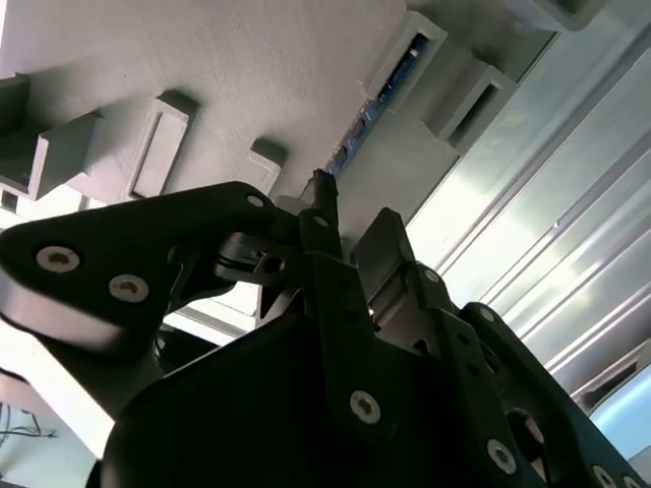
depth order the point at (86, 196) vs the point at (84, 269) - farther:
the point at (86, 196)
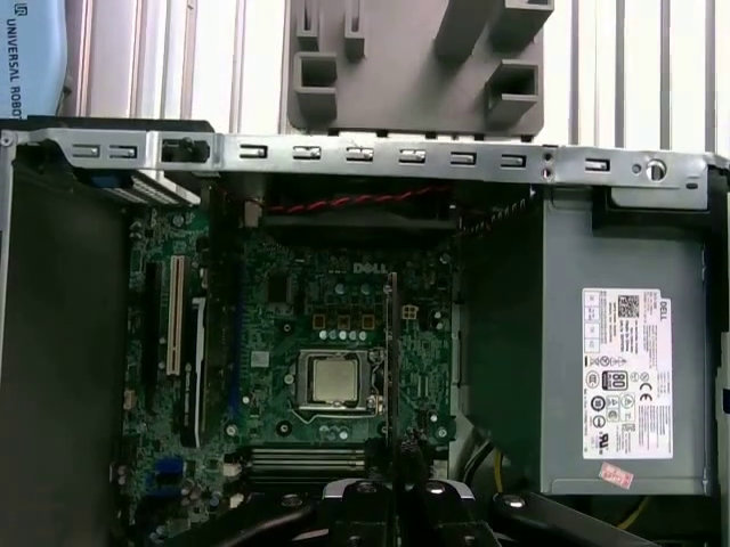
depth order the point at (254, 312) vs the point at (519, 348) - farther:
the point at (254, 312)
